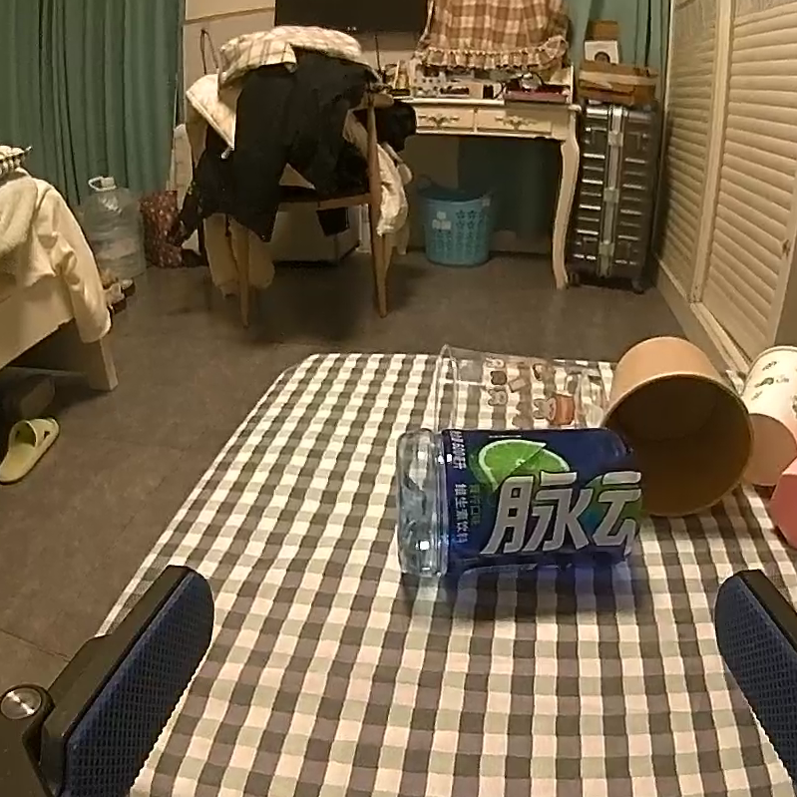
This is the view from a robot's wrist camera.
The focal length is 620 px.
1. From the camera's view, to catch the brown paper cup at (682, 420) before it topples sideways into the blue-labelled bottle at (477, 497), put the support on its right or left side?
Left
2. After a quarter turn clockwise, is the blue-labelled bottle at (477, 497) below or above the brown paper cup?
Above
